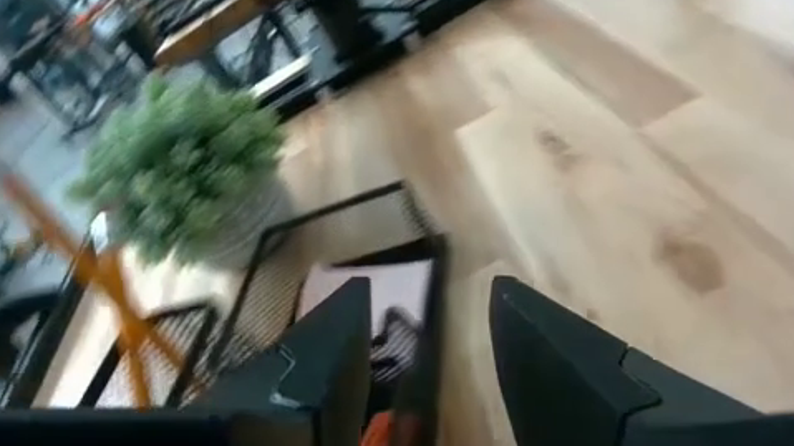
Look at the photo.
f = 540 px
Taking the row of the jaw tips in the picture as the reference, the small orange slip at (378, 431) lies below it.
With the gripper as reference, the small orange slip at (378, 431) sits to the left.
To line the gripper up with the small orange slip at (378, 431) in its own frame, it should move 0.016 meters left and 0.102 meters down.
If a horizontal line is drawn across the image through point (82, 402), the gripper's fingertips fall above it.
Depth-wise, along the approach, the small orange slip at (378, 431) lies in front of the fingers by 0.077 meters.
